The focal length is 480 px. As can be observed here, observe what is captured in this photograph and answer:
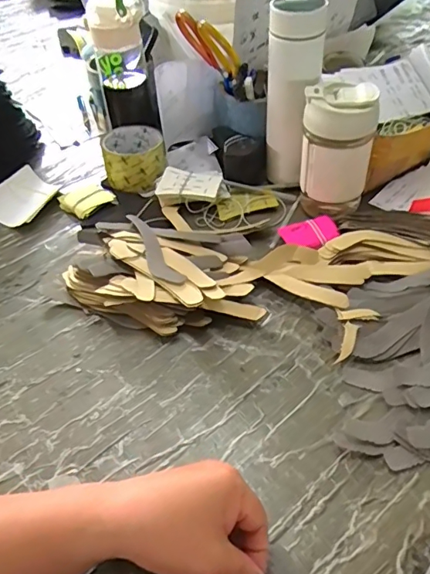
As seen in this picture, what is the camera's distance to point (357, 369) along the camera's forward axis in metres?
0.468

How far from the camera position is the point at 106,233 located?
1.973ft

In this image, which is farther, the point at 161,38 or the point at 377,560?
the point at 161,38

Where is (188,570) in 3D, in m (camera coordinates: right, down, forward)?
(-0.016, 0.177, 0.305)

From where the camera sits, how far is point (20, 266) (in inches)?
23.35

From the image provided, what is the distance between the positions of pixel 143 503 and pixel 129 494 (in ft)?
0.040

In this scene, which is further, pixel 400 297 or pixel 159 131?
pixel 159 131

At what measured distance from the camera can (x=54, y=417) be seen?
0.454 metres

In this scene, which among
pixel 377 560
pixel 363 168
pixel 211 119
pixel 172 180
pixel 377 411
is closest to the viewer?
pixel 377 560

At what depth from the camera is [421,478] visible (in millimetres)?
397

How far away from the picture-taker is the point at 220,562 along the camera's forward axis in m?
0.312

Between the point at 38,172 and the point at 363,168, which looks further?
the point at 38,172

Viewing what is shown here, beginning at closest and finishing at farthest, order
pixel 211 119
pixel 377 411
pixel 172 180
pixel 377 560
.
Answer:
pixel 377 560 → pixel 377 411 → pixel 172 180 → pixel 211 119

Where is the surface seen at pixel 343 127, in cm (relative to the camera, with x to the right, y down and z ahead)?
(13.9, -17.3, 52.3)

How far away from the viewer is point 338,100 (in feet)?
1.738

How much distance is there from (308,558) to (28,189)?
580 millimetres

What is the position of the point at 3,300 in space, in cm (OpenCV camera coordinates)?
(-24.3, 1.6, 55.7)

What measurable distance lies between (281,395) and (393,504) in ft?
0.415

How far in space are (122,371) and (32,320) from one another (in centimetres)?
13.1

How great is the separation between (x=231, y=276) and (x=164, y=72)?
29.4 cm

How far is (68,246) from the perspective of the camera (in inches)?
24.01

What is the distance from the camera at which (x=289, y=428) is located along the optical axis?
1.417 feet

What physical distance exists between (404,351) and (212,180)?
1.066 ft
